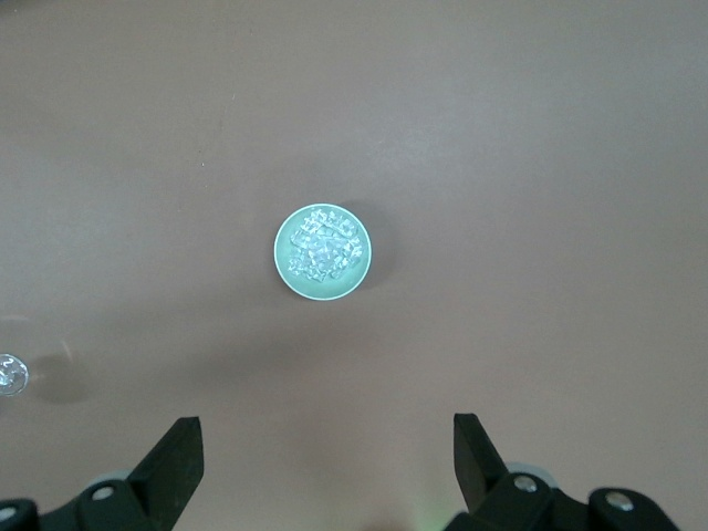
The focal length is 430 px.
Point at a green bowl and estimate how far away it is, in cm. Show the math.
Location: (328, 290)
Opposite edges: (274, 252), (371, 252)
Size in the image = 371 - 274 = 97 px
Actual size ≈ 13.5 cm
Distance = focal length · actual size / size in the image = 430 · 13.5 / 97 = 59.8 cm
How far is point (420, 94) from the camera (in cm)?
60.5
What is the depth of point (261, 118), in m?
0.61
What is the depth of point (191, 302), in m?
0.66
